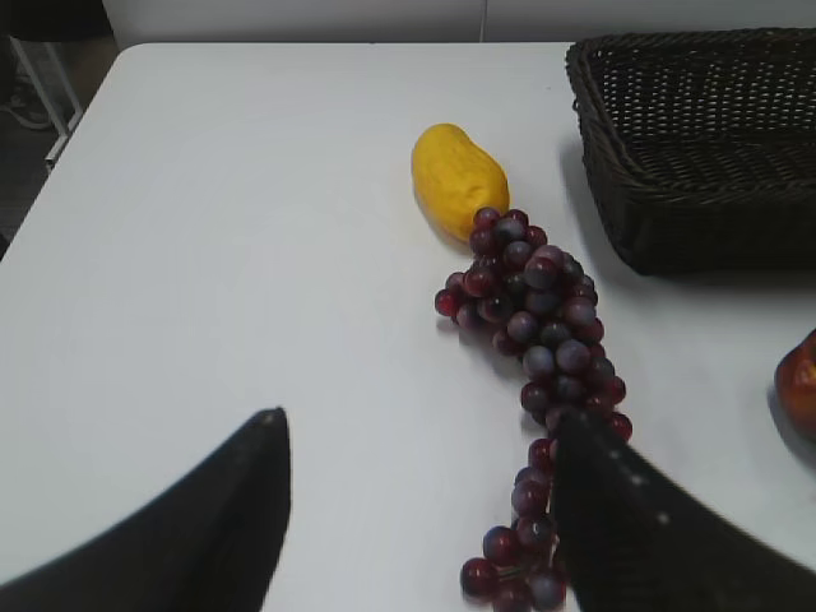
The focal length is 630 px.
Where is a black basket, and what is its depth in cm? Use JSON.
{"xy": [698, 121], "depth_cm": 52.6}
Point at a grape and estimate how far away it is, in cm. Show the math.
Location: (574, 356)
Opposite edges: (556, 356), (589, 356)
Size in the image = 589 - 556 = 33 px
Physical size ≈ 1.7 cm
Depth = focal length · physical size / size in the image = 630 · 1.7 / 33 = 32.5 cm
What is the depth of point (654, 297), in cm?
43.5
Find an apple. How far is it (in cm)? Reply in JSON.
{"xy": [794, 379], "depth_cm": 35.1}
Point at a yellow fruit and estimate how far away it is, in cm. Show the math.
Location: (457, 179)
Opposite edges: (426, 210), (485, 151)
Size in the image = √((485 - 426)² + (210 - 151)²) = 83 px
Physical size ≈ 6.2 cm
Depth = focal length · physical size / size in the image = 630 · 6.2 / 83 = 47.1 cm
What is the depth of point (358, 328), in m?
0.42
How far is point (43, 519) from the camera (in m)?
0.33
